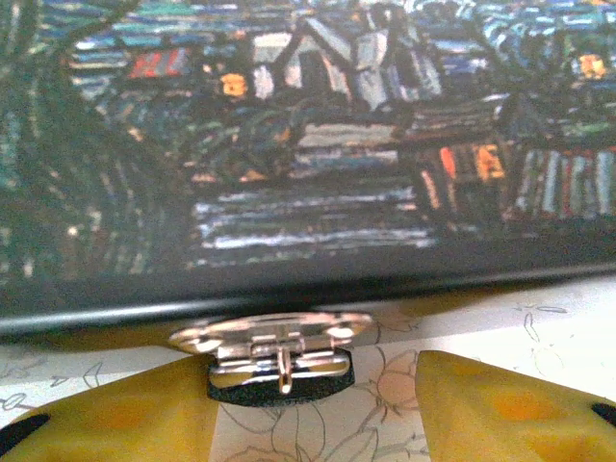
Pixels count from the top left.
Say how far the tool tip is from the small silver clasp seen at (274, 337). Roughly 27mm
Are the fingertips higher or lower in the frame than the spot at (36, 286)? Lower
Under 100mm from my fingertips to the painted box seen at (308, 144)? Yes
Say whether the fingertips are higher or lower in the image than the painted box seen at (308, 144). Lower
